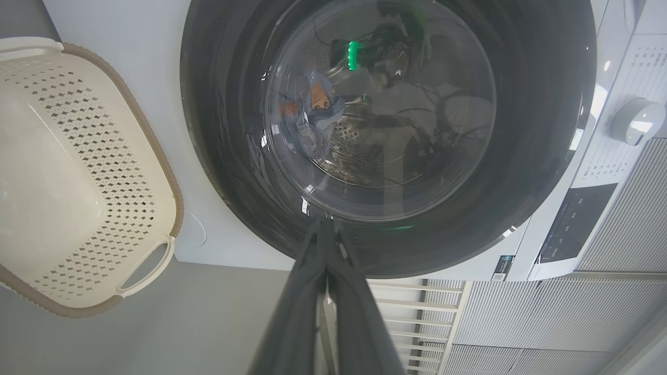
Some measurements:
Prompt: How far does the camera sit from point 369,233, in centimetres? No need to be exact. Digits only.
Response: 39

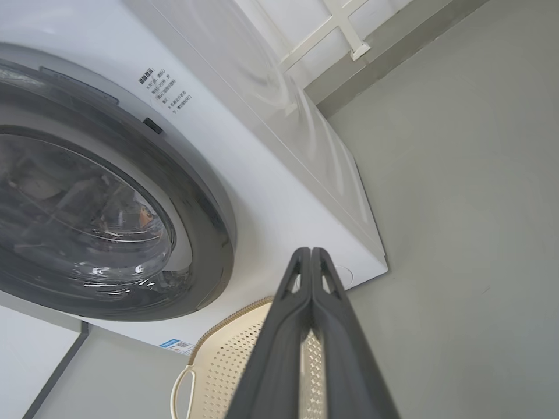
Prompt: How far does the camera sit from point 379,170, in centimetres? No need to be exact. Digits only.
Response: 66

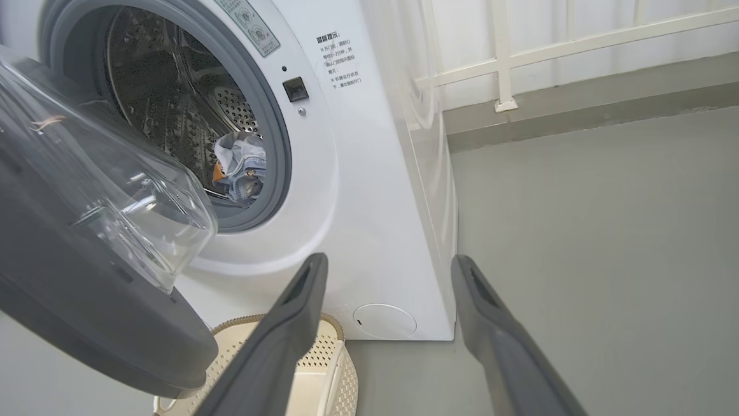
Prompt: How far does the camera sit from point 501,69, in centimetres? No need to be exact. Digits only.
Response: 90

